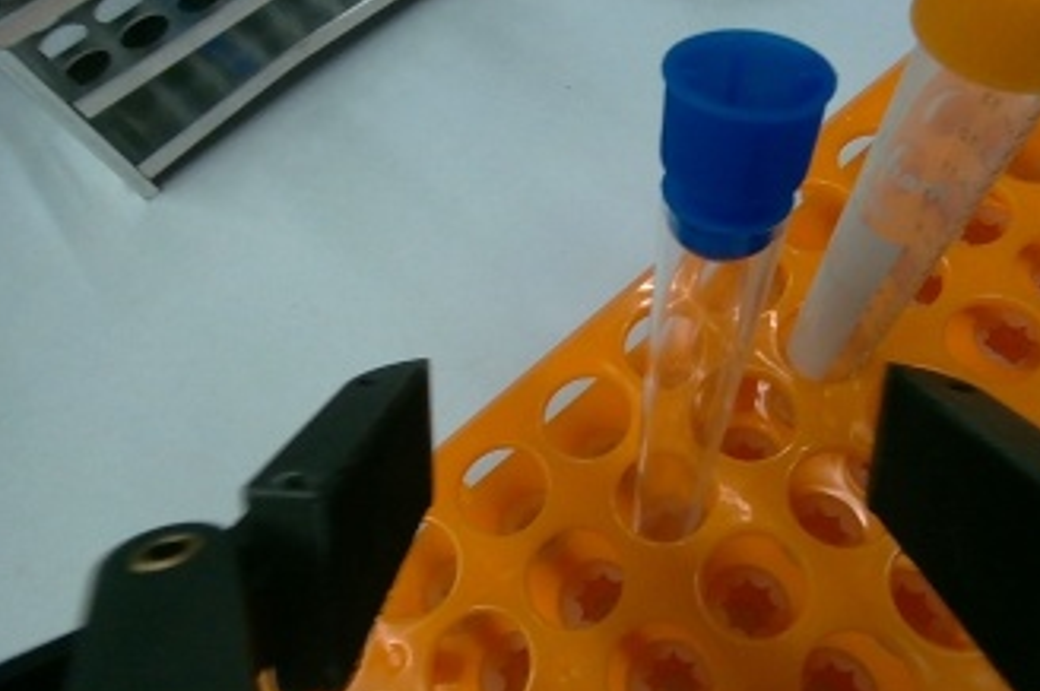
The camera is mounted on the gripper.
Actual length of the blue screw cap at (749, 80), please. Roughly 2.2 cm.
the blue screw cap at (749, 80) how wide Approximately 1.4 cm.
